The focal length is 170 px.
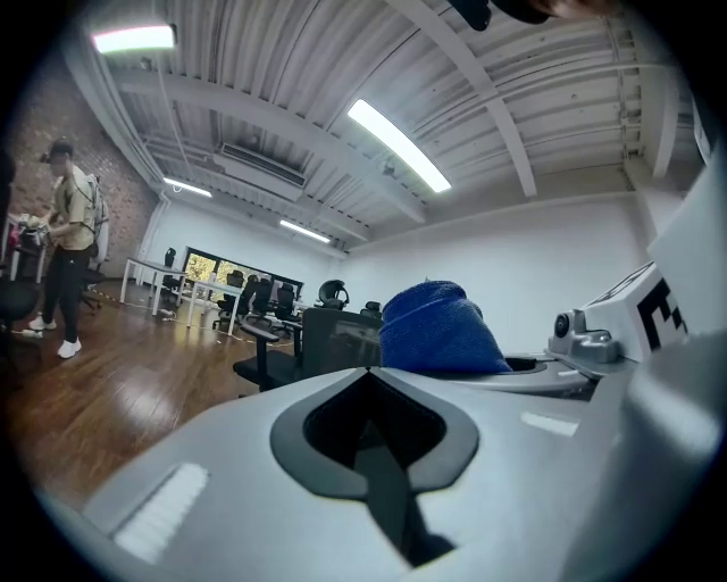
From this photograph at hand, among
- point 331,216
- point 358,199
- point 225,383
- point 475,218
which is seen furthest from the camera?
point 331,216

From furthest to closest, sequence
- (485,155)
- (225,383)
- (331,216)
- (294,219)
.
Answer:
(294,219) > (331,216) > (485,155) > (225,383)

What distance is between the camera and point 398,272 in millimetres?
3173

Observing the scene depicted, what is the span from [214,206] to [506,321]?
233.62 inches

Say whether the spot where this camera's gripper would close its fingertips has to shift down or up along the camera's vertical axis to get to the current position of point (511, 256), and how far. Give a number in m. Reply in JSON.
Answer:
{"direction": "up", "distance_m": 0.402}

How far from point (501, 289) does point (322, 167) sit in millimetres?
3087

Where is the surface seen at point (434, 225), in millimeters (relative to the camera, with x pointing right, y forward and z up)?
(1163, 2618, 988)

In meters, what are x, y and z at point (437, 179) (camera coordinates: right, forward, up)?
(0.728, 1.448, 1.048)

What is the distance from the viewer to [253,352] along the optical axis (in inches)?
83.19

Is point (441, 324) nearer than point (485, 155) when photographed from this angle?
Yes

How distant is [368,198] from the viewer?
118.51 inches

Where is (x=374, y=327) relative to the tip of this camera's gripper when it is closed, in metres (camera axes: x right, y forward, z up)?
(0.038, 0.631, -0.134)

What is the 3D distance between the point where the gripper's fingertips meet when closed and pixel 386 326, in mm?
29

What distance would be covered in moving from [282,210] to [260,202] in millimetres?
609

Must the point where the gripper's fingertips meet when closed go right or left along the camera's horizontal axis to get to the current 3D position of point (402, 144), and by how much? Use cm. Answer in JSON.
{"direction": "right", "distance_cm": 31.8}

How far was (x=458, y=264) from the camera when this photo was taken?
7.327 ft

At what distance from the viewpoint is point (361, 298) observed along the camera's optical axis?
3.88m

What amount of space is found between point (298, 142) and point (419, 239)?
93.35 inches

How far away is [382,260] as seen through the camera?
363.9 cm

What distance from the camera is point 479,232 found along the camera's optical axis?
2043mm

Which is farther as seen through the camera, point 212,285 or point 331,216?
point 331,216

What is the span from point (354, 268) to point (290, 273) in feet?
6.51

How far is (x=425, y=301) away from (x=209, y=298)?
5585mm

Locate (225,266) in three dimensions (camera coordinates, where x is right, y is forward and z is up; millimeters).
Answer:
(-3813, 3968, 525)

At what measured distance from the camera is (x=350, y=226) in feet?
12.64

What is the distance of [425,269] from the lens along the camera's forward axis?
2.68 meters
